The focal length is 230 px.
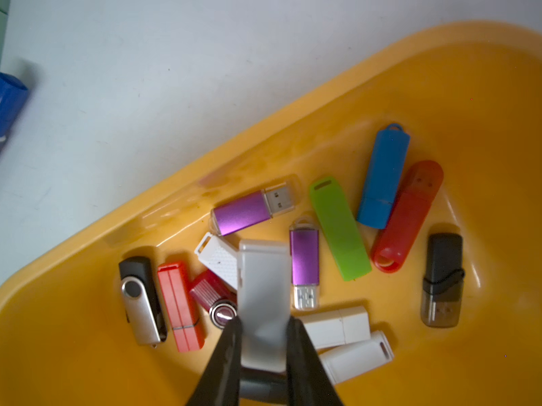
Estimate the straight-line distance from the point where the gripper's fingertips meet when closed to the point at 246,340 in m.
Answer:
0.01

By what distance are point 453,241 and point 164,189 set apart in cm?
15.2

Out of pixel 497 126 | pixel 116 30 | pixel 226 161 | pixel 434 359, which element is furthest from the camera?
pixel 434 359

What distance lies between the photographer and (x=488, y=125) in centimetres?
9.9

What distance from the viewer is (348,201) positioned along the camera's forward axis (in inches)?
5.40

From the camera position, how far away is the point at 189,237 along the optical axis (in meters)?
0.14

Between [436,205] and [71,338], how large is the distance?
0.698ft

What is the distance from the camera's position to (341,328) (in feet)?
0.46

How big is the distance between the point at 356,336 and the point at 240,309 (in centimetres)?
9.1

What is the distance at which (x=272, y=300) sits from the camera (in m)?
0.09

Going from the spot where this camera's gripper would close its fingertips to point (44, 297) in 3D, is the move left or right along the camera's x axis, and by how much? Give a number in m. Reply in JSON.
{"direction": "left", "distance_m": 0.095}

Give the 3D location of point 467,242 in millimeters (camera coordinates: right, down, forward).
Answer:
(114, 21, 141)

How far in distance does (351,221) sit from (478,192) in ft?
0.21

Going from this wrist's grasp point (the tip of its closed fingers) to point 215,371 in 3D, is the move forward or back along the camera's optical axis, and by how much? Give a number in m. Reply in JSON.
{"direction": "back", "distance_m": 0.029}

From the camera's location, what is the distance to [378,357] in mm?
143

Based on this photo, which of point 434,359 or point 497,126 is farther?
point 434,359

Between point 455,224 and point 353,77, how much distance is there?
0.12 metres

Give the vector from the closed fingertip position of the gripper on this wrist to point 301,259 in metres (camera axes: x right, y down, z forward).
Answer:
(0.023, -0.020, 0.038)

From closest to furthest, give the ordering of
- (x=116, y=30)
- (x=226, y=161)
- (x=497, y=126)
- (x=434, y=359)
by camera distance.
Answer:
(x=226, y=161) < (x=497, y=126) < (x=116, y=30) < (x=434, y=359)

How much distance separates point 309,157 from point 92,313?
0.15 metres

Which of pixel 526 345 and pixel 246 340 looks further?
pixel 526 345

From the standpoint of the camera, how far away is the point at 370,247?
5.50 inches

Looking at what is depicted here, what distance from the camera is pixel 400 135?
123 mm

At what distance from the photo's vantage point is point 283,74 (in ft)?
0.42

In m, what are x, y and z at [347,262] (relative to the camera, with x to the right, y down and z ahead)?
(0.042, 0.031, 0.132)

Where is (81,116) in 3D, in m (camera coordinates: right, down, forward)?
(-0.113, -0.048, 0.129)

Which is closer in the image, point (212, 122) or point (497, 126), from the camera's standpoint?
point (497, 126)
